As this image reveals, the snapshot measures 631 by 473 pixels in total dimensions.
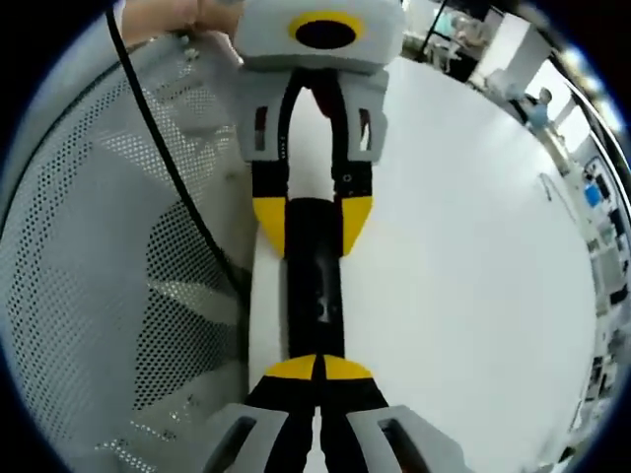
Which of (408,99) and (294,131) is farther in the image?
(408,99)

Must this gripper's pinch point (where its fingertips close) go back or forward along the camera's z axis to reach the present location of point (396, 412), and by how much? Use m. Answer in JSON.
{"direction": "back", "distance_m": 0.080}

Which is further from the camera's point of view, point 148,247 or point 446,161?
point 446,161

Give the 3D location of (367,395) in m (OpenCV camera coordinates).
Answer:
(0.019, 0.052, 0.062)

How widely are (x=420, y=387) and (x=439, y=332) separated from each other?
0.164ft

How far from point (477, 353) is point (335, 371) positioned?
16.4cm

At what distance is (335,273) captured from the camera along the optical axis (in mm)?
141

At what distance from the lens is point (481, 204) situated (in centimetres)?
19.7

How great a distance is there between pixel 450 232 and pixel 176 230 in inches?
10.13

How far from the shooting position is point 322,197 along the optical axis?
173 mm

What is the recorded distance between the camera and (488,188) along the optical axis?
209 millimetres

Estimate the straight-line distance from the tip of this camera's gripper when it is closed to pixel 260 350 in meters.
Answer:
0.052

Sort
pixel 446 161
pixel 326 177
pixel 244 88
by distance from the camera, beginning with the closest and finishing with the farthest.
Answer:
1. pixel 244 88
2. pixel 326 177
3. pixel 446 161

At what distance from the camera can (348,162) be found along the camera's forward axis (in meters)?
0.112

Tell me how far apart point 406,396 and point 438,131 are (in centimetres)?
33.8

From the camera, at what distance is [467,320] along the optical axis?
15.0 cm

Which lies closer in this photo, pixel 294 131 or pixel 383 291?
pixel 383 291

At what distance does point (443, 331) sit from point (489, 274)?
0.303ft

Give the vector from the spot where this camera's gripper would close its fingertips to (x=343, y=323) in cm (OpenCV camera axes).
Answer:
(0.7, -0.9, 0.7)

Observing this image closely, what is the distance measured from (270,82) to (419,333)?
201 millimetres

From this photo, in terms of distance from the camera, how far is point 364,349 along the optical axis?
0.140 metres

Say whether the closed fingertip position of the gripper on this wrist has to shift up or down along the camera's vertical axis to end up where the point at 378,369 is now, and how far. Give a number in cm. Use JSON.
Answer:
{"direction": "down", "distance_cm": 3.1}

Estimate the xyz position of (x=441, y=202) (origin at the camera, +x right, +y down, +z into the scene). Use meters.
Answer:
(0.132, -0.056, 0.188)

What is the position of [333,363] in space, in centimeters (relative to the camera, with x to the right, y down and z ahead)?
(0.9, 5.5, 9.5)

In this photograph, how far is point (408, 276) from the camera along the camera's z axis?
16.0 cm

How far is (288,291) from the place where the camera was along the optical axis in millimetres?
140

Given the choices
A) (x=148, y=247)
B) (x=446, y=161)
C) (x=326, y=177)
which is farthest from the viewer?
(x=446, y=161)
